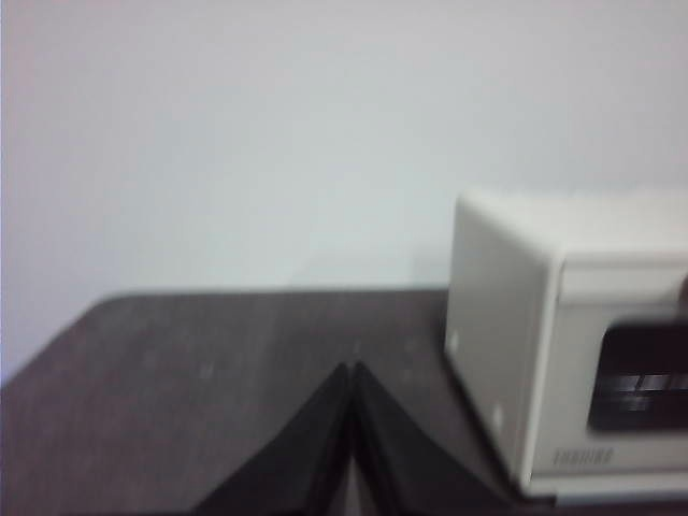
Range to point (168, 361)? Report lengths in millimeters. ~561 mm.
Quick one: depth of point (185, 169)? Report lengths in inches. ~28 in.
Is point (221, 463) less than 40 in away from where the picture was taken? Yes.
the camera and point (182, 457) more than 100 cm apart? No.
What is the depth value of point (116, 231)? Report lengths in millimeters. ~725 mm.
